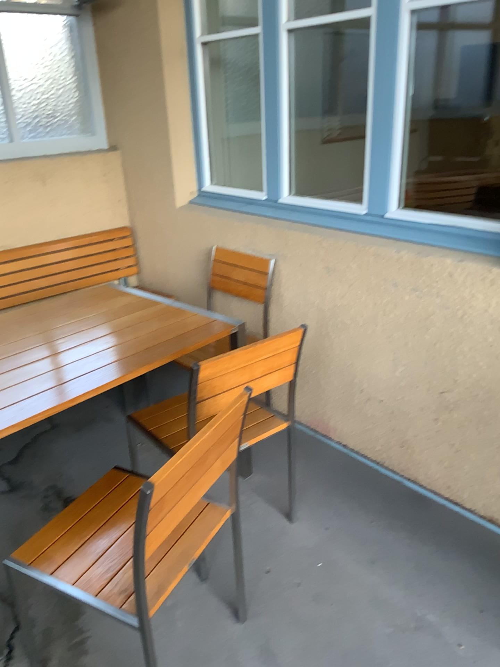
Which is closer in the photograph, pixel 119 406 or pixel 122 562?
pixel 122 562

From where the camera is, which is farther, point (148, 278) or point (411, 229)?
point (148, 278)

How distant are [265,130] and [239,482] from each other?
1.67 m

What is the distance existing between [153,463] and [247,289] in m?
0.97

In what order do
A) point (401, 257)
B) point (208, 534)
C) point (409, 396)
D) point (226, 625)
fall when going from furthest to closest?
point (409, 396), point (401, 257), point (226, 625), point (208, 534)

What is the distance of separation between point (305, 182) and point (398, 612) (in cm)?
316

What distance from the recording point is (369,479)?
240cm

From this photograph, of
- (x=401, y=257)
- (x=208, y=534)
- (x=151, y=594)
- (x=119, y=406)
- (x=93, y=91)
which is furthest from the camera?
(x=93, y=91)

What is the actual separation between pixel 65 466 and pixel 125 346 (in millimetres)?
909

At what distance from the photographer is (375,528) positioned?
2.13m

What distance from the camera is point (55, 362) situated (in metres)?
1.90

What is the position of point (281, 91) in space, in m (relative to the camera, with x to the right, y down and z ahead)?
(0.15, -1.10, 2.58)

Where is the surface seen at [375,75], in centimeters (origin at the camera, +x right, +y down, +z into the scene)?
(49, -97, 213)

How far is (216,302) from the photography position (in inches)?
117

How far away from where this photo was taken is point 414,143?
15.8 feet

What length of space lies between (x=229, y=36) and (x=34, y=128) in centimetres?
123

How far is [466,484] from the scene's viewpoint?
7.04 ft

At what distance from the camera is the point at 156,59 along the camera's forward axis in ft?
9.50

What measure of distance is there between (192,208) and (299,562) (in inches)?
74.2

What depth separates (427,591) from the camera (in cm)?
185

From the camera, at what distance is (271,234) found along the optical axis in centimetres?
262

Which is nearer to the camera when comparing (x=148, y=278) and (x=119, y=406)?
(x=119, y=406)

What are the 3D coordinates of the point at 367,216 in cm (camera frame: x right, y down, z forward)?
(50, -47, 233)
